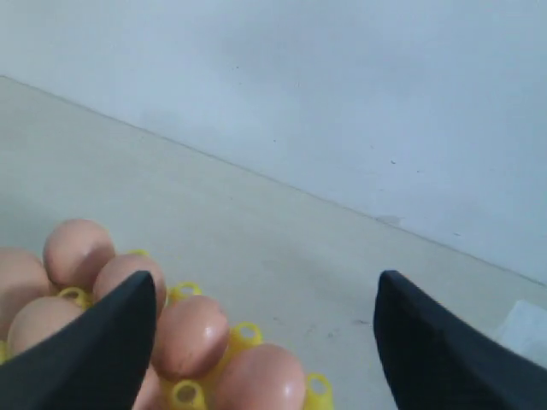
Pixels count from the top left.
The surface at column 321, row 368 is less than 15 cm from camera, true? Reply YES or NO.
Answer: NO
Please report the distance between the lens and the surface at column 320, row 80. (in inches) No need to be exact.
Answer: 15 in
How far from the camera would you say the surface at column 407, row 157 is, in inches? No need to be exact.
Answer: 15 in
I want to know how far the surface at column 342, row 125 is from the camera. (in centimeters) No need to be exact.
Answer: 39 cm
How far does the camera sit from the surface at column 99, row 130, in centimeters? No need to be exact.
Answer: 53 cm
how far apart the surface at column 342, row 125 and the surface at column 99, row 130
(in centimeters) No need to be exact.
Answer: 31 cm
